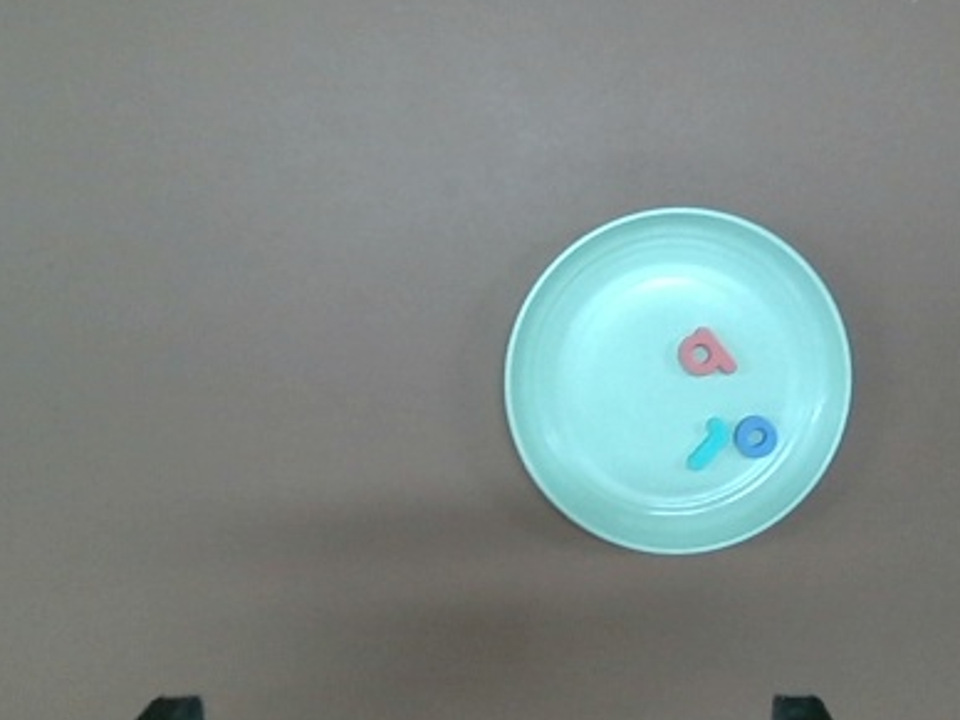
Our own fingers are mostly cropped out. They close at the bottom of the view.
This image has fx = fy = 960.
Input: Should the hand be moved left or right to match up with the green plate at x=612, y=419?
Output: right
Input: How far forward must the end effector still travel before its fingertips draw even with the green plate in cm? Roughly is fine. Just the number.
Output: 40
